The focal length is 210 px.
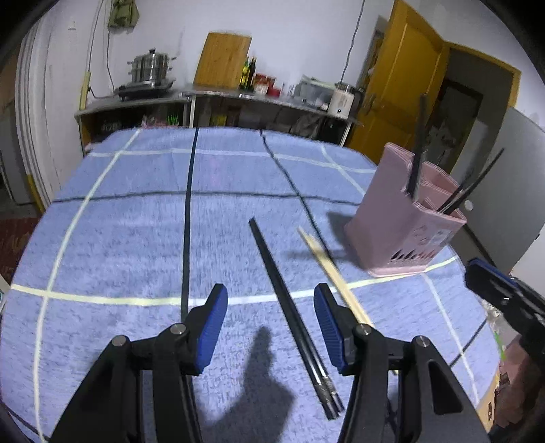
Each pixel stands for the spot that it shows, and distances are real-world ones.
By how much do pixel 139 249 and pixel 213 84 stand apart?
144.1 cm

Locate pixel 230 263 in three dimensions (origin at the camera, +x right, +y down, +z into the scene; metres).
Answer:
(-0.040, 0.029, 0.208)

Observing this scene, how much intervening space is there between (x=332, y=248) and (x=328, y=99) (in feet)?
4.58

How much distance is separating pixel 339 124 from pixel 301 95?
0.36 metres

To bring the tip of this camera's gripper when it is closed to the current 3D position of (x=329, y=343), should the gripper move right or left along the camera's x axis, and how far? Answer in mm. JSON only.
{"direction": "right", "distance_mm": 28}

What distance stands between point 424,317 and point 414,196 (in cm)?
16.0

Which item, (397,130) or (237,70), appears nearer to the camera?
(237,70)

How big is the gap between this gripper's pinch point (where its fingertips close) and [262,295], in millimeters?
65

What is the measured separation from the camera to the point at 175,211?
24.2cm

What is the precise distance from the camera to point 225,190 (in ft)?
0.96

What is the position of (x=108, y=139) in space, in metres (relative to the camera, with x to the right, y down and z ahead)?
(-0.385, -0.227, 0.355)

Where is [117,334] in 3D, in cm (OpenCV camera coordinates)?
(-12.6, 8.3, 12.5)

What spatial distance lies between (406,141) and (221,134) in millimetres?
1828

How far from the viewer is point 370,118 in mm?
1265

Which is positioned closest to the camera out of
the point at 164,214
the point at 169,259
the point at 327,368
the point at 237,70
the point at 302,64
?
the point at 327,368

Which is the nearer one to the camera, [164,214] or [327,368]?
[327,368]

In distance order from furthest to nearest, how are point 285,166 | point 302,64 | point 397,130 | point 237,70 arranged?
1. point 397,130
2. point 302,64
3. point 237,70
4. point 285,166

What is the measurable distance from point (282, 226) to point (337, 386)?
0.639 feet

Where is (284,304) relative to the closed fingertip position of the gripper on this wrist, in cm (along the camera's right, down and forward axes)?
(1.4, 3.1, 5.9)

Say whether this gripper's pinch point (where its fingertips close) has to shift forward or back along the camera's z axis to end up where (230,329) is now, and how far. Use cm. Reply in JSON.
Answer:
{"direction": "forward", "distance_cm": 3.0}

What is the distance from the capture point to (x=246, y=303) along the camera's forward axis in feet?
0.59

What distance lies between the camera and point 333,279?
21.9 centimetres

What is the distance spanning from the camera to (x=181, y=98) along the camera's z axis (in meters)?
0.85

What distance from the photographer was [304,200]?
0.31 m

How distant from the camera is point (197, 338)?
0.07m

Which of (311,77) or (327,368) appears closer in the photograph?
(327,368)

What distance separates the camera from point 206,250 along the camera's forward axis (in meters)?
0.21
